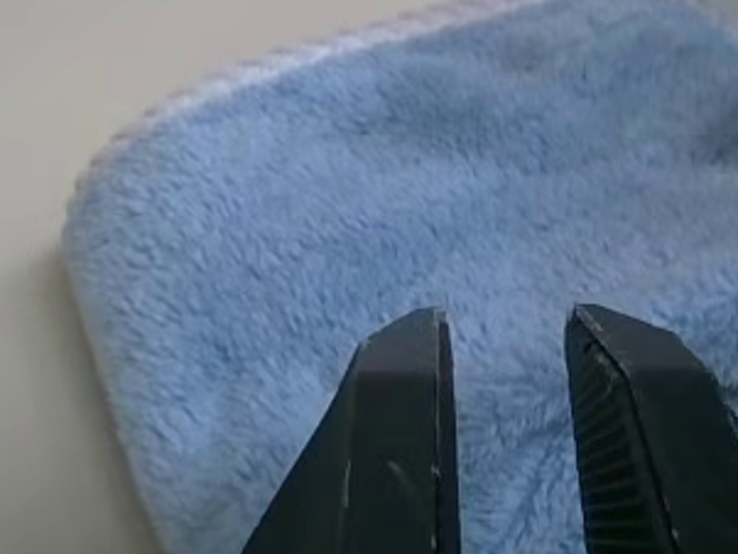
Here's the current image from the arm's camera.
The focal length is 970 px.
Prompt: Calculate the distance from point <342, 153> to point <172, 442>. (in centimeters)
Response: Approx. 7.0 centimeters

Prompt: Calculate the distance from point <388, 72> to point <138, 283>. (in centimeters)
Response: Approx. 7.2 centimeters

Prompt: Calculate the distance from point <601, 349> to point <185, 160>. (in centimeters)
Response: Approx. 11.3 centimeters

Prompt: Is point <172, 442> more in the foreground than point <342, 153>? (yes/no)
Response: Yes

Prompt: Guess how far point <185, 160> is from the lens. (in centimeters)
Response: Approx. 18.0 centimeters

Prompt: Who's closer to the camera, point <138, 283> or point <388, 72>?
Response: Point <138, 283>

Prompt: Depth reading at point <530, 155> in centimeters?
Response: Approx. 21.0 centimeters

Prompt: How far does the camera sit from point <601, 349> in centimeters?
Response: Approx. 8.5 centimeters

